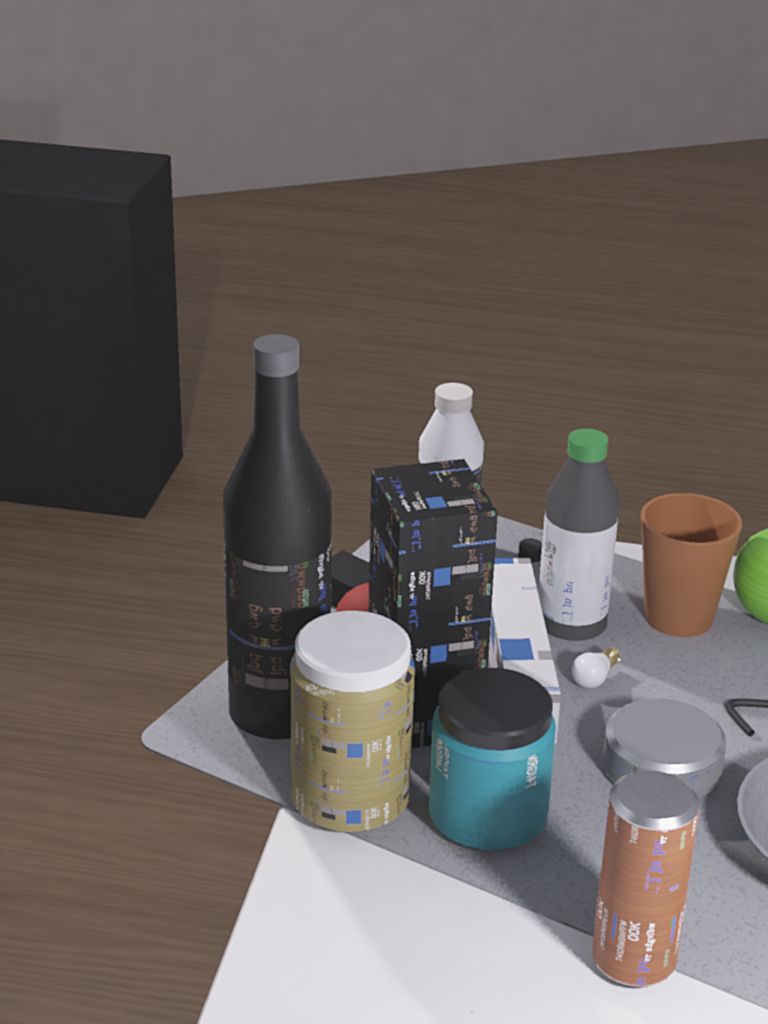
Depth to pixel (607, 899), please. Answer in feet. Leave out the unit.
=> 3.6
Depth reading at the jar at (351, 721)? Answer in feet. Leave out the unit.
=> 3.9
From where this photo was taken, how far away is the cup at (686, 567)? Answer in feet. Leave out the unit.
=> 4.6
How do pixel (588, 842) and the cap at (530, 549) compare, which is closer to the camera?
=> pixel (588, 842)
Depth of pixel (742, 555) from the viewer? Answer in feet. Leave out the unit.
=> 4.7
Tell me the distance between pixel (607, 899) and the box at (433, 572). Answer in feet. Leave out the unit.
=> 0.9
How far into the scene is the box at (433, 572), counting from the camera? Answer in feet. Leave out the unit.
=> 4.1
